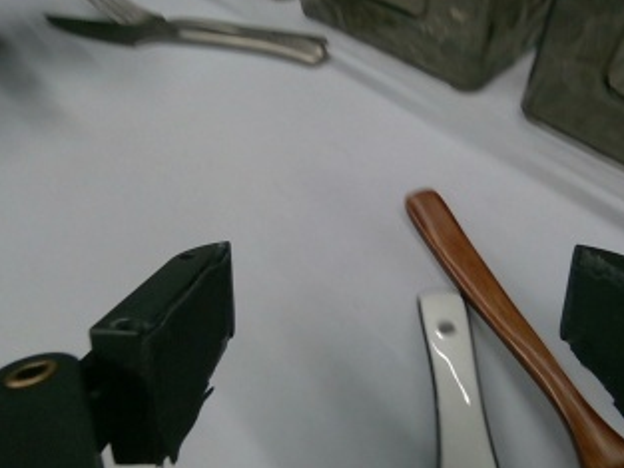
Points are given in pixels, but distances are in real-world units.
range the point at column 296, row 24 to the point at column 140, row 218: 17.6 centimeters
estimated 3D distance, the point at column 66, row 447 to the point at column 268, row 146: 19.0 centimeters
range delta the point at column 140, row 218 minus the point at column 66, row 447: 16.1 centimeters
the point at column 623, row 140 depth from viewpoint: 17.3 centimeters
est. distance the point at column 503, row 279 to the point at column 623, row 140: 8.4 centimeters
